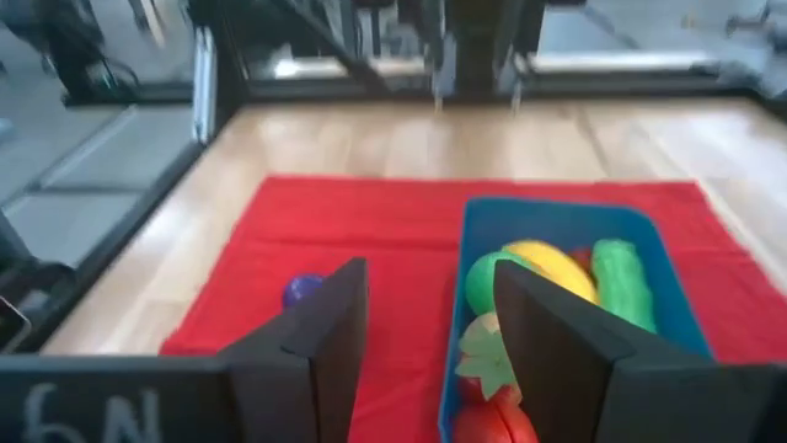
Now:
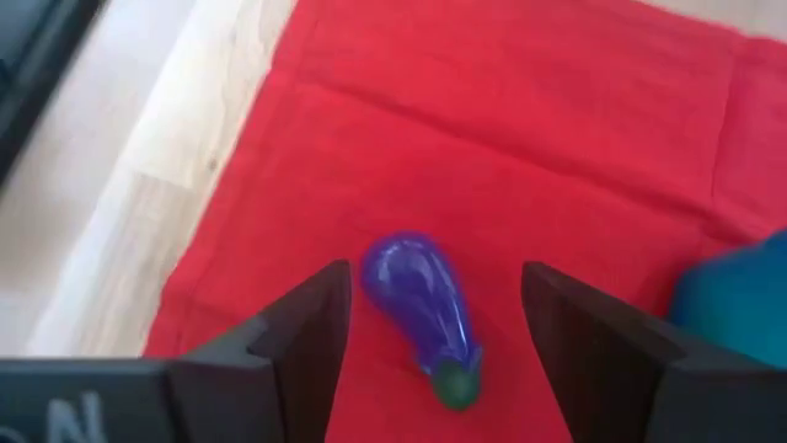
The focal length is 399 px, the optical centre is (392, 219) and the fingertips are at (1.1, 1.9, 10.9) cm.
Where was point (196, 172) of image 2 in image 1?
[185, 293]
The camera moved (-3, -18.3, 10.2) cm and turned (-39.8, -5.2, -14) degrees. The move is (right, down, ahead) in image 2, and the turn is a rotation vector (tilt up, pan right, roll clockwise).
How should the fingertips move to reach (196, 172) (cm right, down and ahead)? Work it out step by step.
Same point in image 1: (185, 293)
Lens distortion: small
Corrected for the turn = (185, 293) rotated by (39.8, 5.2, 14) degrees = (224, -58)
Parallax in y = -58 - 172 = -230 px
Pixels from centre = -58 - 219 = -277 px
Depth = (focal length * move down - pixels from centre * move ahead) / parallax = (399 * (-18.3) - (-277) * 10.2) / (-230) = (-7301.7 - (-2825.4)) / (-230) = -4476.3 / (-230) = 19.5 cm
Right of the camera = (x - centre x) * depth / focal length = (196 - 392) * 19.5 / 399 = -9.6 cm
Down from the camera = (y - centre y) * depth / focal length = (172 - 219) * 19.5 / 399 = -2.3 cm
From the fingertips = (right, down, depth) - fingertips = (-9.6, -2.3, 19.5) - (1.1, 1.9, 10.9) = (-10.7, -4.2, 8.6) cm
Is that point where the fingertips would close? no
